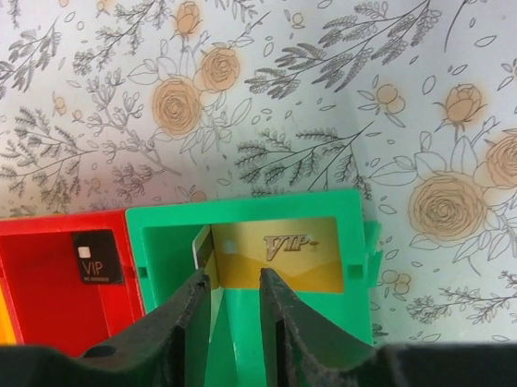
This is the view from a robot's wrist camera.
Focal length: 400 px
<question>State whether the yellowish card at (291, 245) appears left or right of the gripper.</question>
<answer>Right</answer>
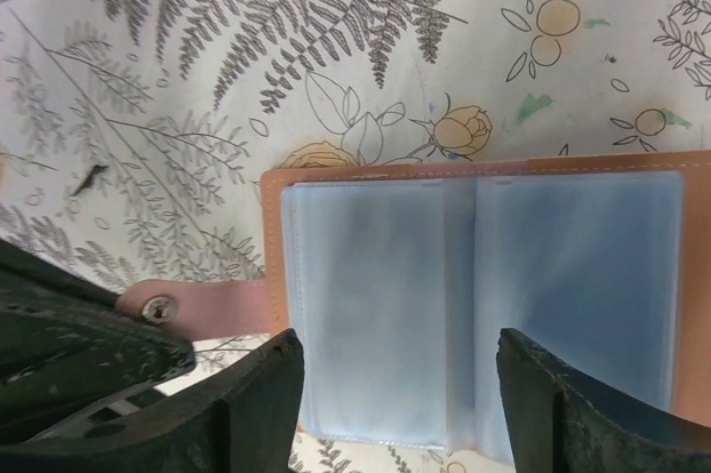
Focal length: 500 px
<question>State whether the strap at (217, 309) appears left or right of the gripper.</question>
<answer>Left</answer>
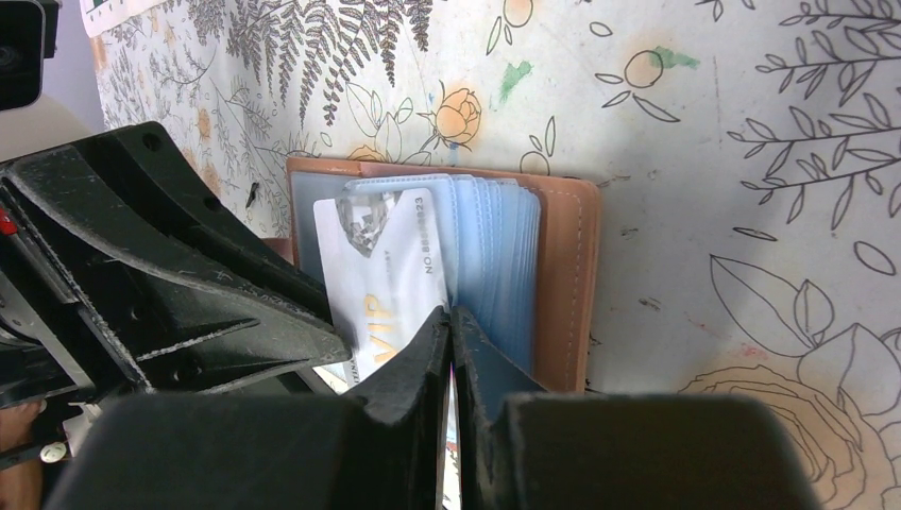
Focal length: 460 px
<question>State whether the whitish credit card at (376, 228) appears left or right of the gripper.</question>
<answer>Left</answer>
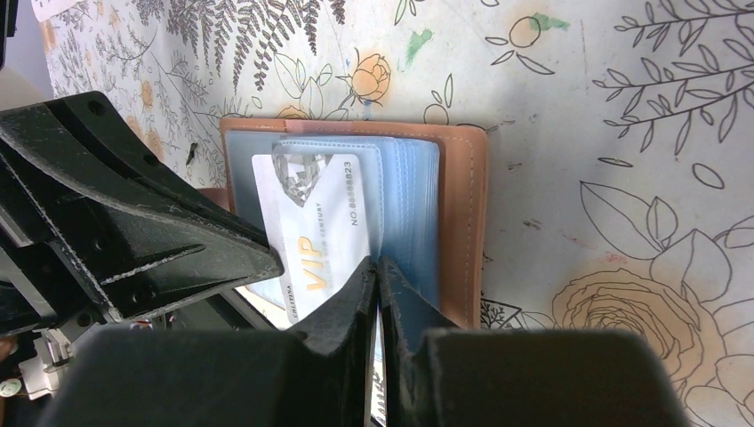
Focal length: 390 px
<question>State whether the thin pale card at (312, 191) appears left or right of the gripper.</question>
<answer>Left</answer>
